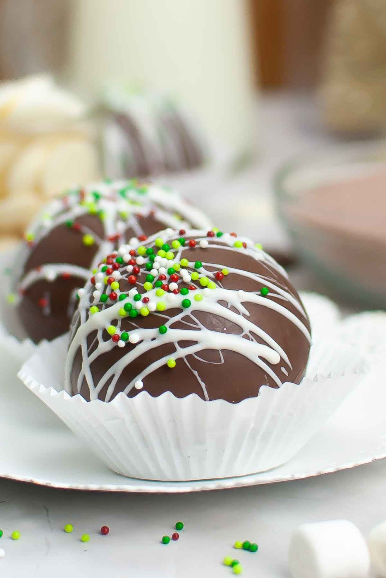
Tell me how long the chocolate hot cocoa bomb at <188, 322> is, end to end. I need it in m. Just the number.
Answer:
0.054
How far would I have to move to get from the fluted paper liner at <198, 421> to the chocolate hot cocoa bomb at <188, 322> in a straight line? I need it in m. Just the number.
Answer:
0.023
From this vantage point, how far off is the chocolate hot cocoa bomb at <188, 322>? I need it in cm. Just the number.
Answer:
25.7
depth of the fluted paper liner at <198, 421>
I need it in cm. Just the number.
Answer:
24.7
